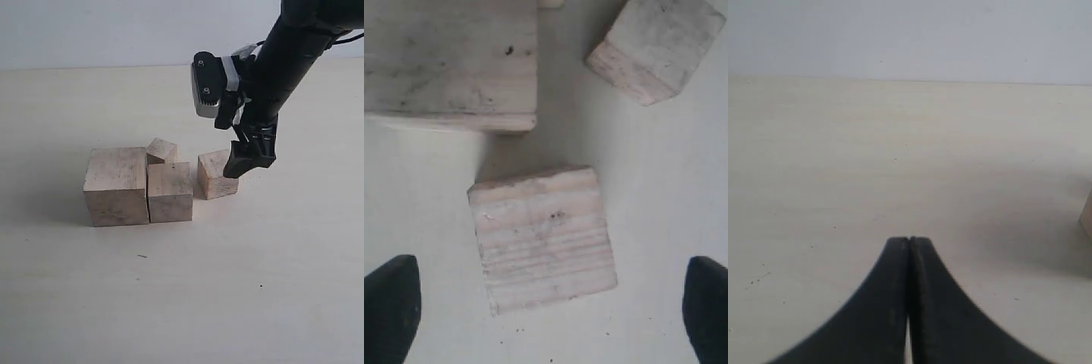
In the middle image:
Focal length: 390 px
Still short of the smallest at [655, 43] after the jaws advance 0.1 m straight ahead? Reply YES or NO.
Answer:
NO.
How far must I translate sideways so my jaws align with the smallest at [655, 43], in m?
Answer:
Right: 0.045 m.
Up or down in the image to point at the smallest at [655, 43]?
Answer:
Up.
